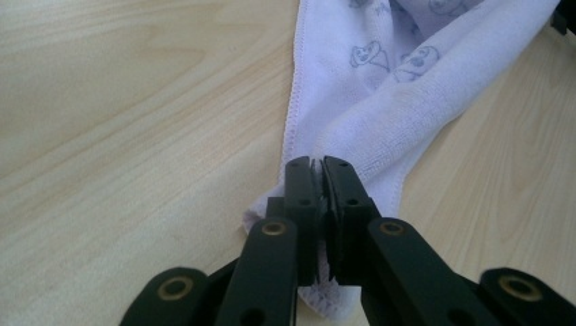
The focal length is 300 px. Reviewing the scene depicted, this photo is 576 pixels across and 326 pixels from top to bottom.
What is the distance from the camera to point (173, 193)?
0.103 m

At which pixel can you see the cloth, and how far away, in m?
(381,102), 0.142 m

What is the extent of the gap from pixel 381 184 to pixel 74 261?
113 mm

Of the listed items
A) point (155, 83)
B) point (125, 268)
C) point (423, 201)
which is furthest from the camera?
point (423, 201)

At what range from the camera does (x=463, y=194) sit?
159 mm

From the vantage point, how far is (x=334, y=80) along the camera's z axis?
153 mm

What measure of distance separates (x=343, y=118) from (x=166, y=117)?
0.073m

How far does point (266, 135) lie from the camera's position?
0.424ft

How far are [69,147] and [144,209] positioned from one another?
0.107 feet

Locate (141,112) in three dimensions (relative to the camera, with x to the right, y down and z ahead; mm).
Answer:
(-56, -20, 112)

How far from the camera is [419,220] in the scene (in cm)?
13.8

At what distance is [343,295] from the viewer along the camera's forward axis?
91 mm

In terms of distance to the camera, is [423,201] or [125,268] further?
[423,201]

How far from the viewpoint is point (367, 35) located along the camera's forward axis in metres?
0.179

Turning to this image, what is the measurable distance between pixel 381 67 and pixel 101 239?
0.518ft

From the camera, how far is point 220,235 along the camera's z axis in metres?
0.103

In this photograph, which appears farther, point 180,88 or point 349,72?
point 349,72

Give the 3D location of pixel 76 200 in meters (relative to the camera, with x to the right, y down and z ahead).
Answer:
(-0.066, 0.012, 0.091)
